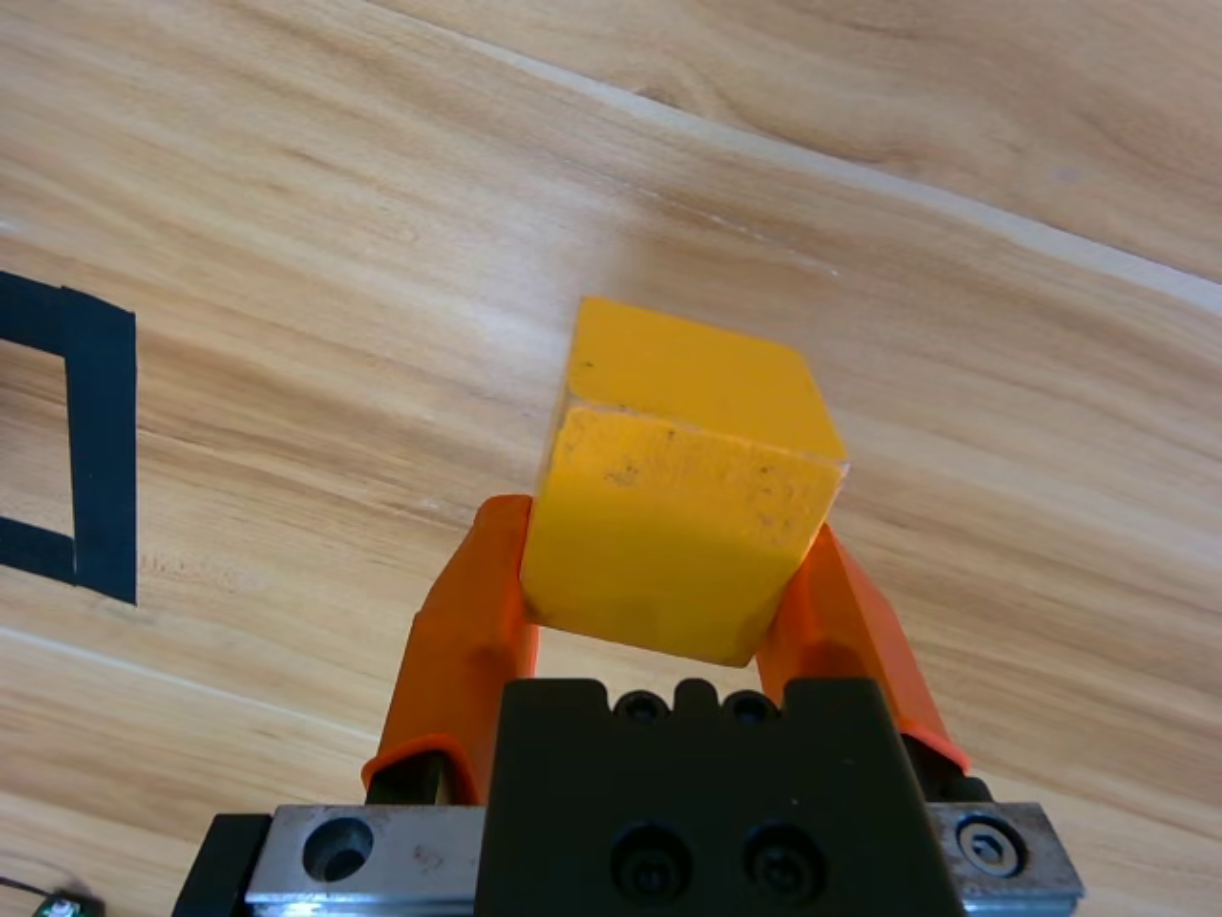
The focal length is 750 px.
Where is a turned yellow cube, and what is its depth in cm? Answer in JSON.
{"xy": [694, 469], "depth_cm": 10.6}
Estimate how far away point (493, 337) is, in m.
0.19
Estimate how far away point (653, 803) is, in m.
0.07
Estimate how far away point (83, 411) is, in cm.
21.1
